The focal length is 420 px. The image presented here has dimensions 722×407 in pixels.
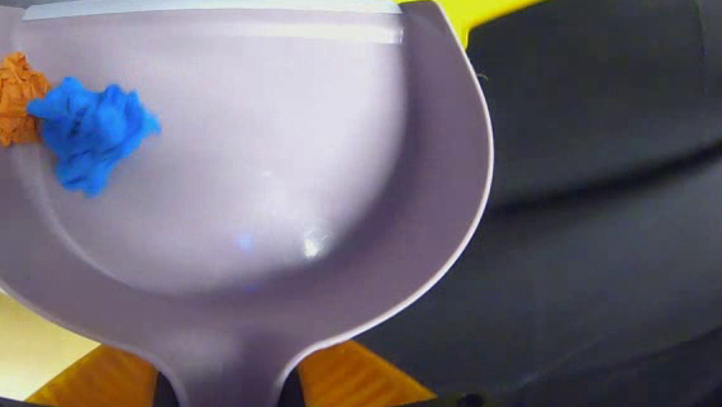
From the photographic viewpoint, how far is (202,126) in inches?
5.70

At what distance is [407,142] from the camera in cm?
16.8

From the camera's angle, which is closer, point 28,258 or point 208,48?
point 28,258

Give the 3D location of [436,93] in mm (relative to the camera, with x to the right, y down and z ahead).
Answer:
(34, -50, 165)

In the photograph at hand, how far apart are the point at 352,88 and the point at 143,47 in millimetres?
89

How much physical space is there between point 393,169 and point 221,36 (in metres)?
0.093

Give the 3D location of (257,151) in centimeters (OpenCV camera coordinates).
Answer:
(-4.0, -2.3, 15.3)

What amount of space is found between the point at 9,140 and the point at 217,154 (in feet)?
0.282

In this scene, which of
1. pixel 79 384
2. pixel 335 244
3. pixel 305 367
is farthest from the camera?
pixel 335 244

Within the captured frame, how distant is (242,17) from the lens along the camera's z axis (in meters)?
0.142

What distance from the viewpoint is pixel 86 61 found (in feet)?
0.409

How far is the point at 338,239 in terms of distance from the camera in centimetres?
15.9

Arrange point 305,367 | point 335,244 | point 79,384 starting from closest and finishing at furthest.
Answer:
1. point 79,384
2. point 305,367
3. point 335,244

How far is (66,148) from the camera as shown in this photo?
4.80 inches

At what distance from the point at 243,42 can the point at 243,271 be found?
4.05 inches

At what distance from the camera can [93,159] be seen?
0.416ft

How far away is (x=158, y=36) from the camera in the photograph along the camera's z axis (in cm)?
13.3

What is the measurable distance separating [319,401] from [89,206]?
0.115m

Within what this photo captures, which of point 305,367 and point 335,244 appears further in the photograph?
point 335,244

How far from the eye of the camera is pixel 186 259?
5.55 inches

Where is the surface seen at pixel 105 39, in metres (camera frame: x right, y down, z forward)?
(-0.099, -0.073, 0.125)
